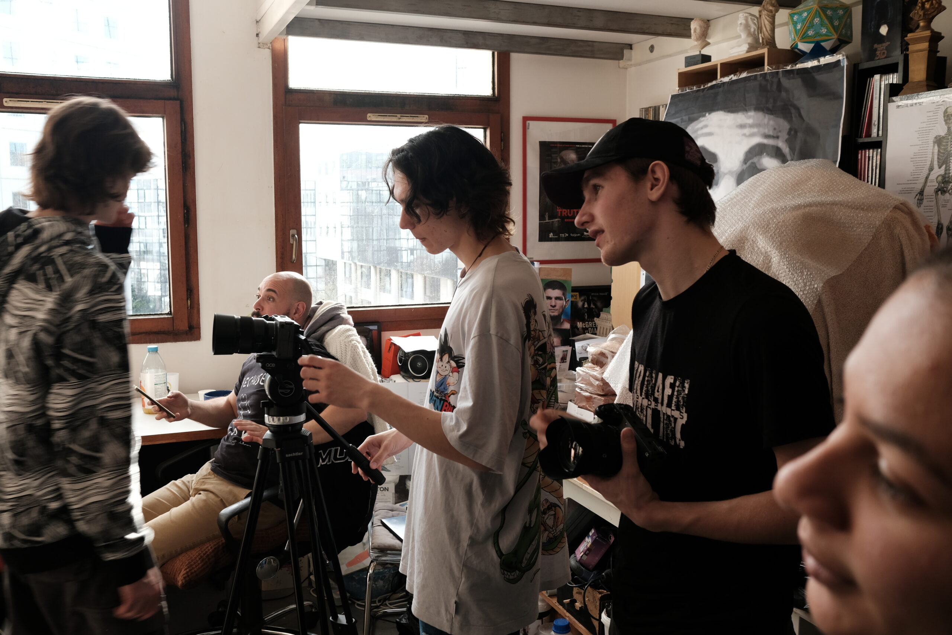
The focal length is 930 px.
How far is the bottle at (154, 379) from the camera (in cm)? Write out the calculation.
Edge pixels: (148, 346), (152, 413)
Actual size ≈ 26.2 cm
Size in pixels = sqrt((152 - 148)^2 + (413 - 346)^2) = 67 px
Distance = focal length * actual size / size in pixels = 930 * 26.2 / 67 = 363.7 cm
